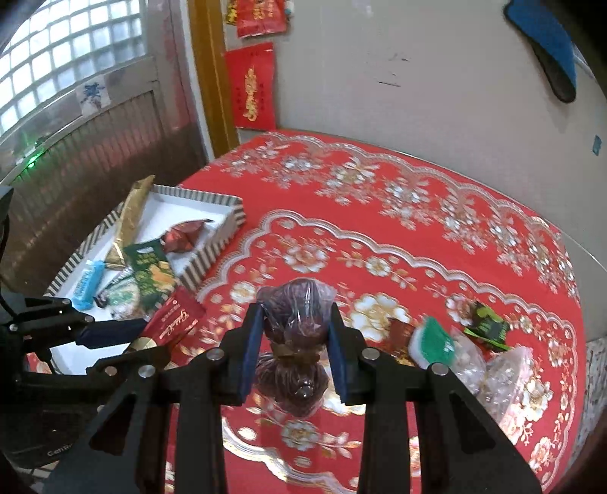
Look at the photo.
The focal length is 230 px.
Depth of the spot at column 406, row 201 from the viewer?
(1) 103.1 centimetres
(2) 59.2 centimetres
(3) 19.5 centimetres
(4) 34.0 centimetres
(4)
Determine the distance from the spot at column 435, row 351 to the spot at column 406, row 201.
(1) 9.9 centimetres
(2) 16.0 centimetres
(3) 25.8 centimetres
(3)
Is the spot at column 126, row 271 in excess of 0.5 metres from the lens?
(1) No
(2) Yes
(1)
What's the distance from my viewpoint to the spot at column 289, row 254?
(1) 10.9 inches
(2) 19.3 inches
(1)
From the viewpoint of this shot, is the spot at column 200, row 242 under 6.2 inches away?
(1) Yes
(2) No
(2)
